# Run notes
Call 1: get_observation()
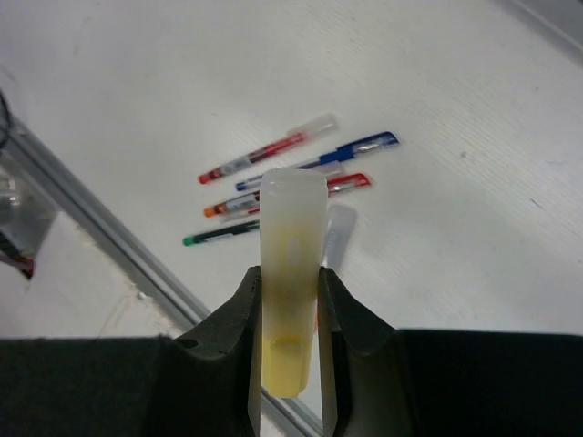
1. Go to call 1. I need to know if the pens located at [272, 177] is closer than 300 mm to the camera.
Yes
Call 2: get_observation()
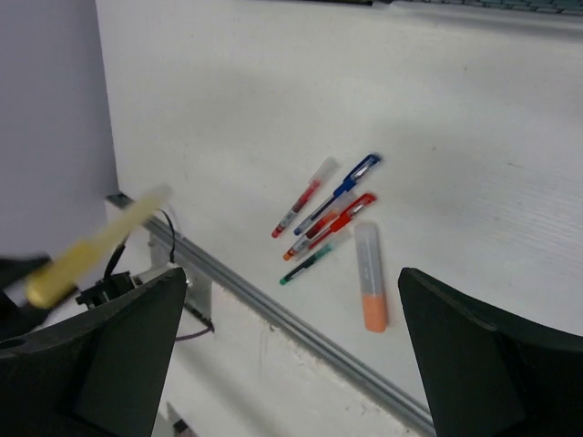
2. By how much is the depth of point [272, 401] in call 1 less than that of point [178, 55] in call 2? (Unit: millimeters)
140 mm
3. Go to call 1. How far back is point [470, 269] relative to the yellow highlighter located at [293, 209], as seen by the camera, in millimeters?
~152 mm
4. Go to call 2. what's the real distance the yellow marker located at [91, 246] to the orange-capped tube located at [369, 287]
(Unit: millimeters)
~263 mm
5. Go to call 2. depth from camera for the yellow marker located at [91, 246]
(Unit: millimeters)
~229 mm
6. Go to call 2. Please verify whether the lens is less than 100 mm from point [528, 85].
No
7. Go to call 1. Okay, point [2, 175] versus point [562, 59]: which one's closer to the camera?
Point [562, 59]
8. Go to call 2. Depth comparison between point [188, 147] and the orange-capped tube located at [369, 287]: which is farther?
Point [188, 147]
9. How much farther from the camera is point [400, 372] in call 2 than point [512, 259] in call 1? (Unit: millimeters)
123 mm
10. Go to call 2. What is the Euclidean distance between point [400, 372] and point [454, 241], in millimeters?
~172 mm
